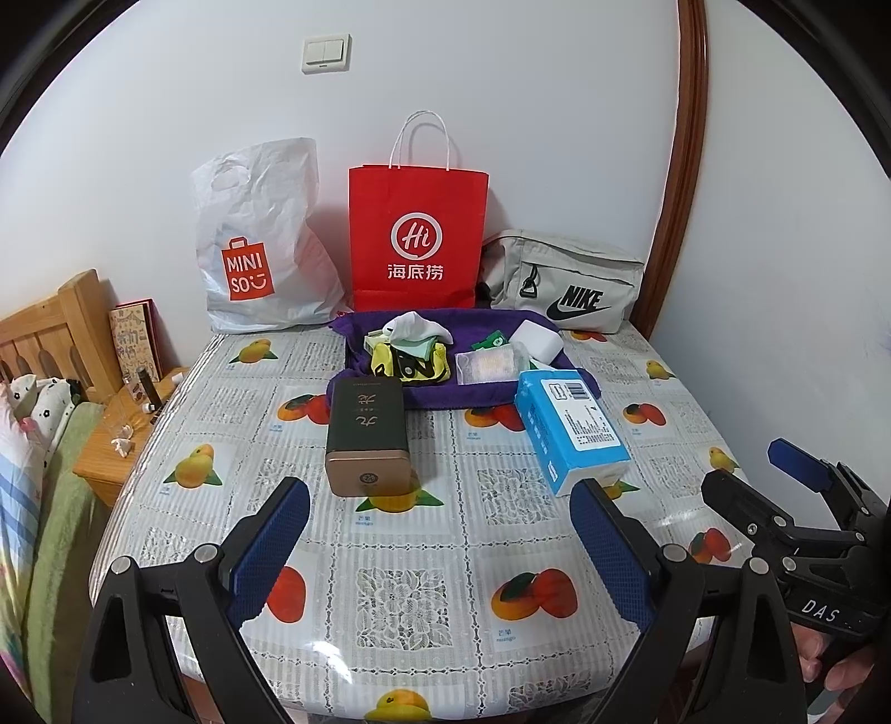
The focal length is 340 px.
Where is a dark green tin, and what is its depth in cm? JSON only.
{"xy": [367, 429], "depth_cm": 32.6}
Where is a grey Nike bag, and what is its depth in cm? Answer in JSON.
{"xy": [563, 284], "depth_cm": 59.1}
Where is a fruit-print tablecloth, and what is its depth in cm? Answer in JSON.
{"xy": [401, 590], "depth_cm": 26.1}
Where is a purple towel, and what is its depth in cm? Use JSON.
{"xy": [445, 390], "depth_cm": 42.3}
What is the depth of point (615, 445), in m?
0.341
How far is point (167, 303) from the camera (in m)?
0.628
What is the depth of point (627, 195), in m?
0.618
